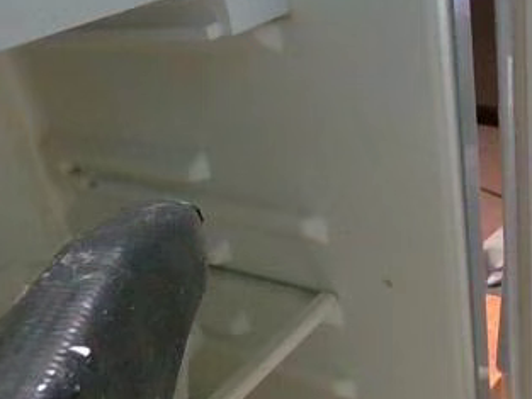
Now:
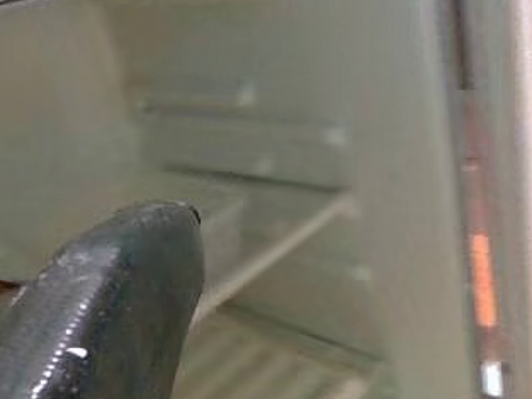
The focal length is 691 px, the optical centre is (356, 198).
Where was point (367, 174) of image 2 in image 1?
[355, 273]
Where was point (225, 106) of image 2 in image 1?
[173, 179]
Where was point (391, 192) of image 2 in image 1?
[385, 297]
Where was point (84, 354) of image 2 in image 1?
on the gripper
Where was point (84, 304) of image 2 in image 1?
on the gripper
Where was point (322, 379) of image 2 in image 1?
out of view
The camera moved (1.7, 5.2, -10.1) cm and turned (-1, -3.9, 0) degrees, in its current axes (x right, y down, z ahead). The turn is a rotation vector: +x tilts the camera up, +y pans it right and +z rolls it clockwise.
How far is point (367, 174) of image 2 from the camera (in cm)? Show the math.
Same point in image 1: (355, 273)
Lens distortion: small
With the camera's turn undone = (355, 273) rotated by (1, 3.9, 0) degrees = (402, 261)
Shift in y = 261 − 174 = 87 px
Pixels from centre = 261 − 198 = 63 px
Depth = (focal length × move down − pixels from centre × move ahead) ÷ shift = (691 × 5.2 − 63 × (-10.1)) ÷ 87 = (3593.2 − (-636.3)) ÷ 87 = 4229.5 ÷ 87 = 48.6 cm
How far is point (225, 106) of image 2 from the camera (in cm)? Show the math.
Same point in image 1: (173, 179)
Lens distortion: small
With the camera's turn undone = (173, 179) rotated by (1, 3.9, 0) degrees = (222, 167)
Shift in y = 167 − 106 = 61 px
Pixels from centre = 167 − 198 = -31 px
Depth = (focal length × move down − pixels from centre × move ahead) ÷ shift = (691 × 5.2 − (-31) × (-10.1)) ÷ 61 = (3593.2 − 313.1) ÷ 61 = 3280.1 ÷ 61 = 53.8 cm
